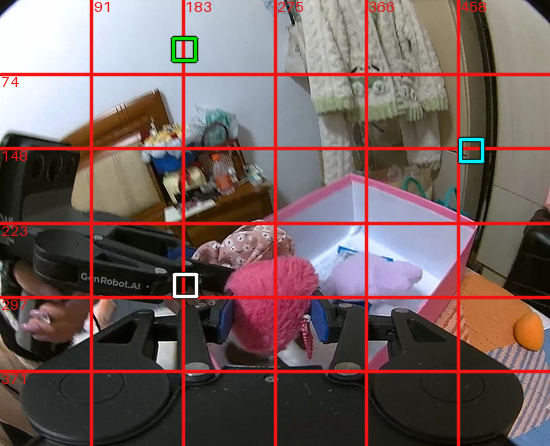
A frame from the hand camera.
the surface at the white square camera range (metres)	0.14
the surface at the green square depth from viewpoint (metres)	0.93
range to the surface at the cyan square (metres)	0.78
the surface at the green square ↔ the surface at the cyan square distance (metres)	1.36
